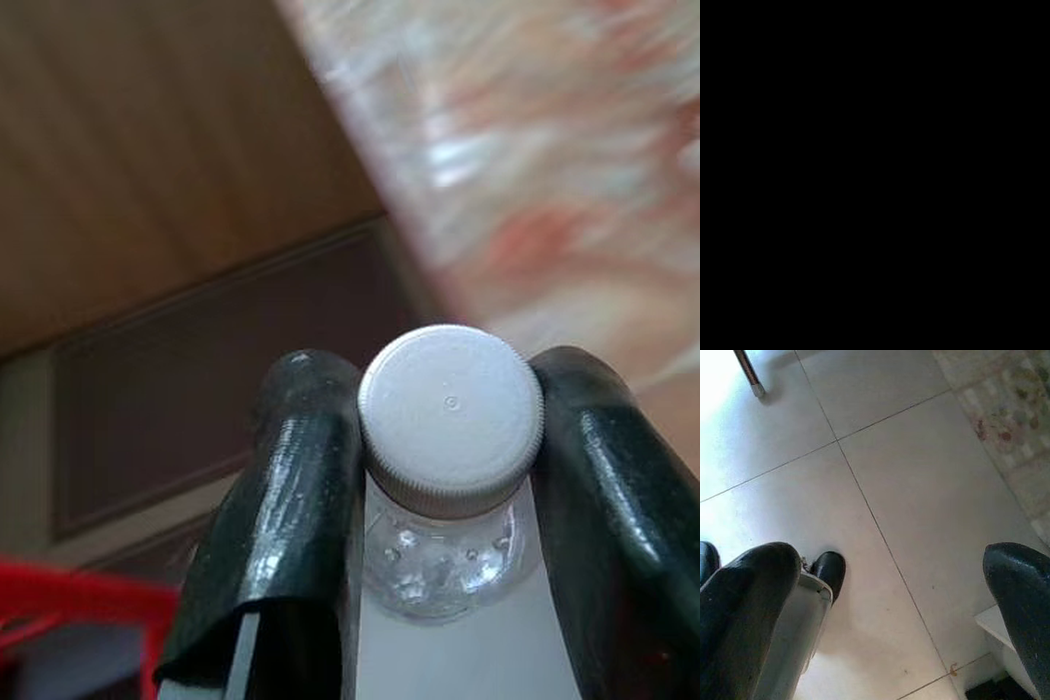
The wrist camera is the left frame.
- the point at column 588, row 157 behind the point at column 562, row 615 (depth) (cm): 20
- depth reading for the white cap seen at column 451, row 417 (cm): 8
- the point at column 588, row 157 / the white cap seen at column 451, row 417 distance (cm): 25
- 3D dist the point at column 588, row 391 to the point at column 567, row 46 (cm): 34
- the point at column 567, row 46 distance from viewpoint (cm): 34
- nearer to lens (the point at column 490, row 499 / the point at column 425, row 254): point at column 490, row 499
